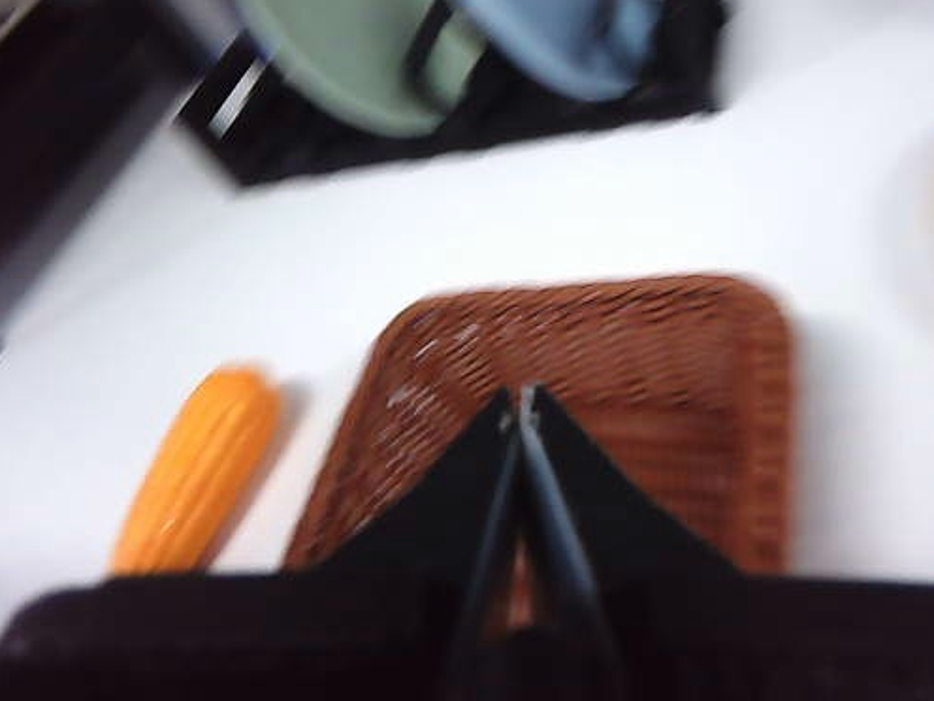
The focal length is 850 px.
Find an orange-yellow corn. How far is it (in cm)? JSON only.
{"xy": [196, 468], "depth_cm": 43.1}
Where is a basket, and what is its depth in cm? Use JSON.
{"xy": [601, 400], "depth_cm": 40.2}
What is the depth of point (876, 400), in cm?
36.3
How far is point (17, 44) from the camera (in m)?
0.819
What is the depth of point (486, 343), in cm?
40.4
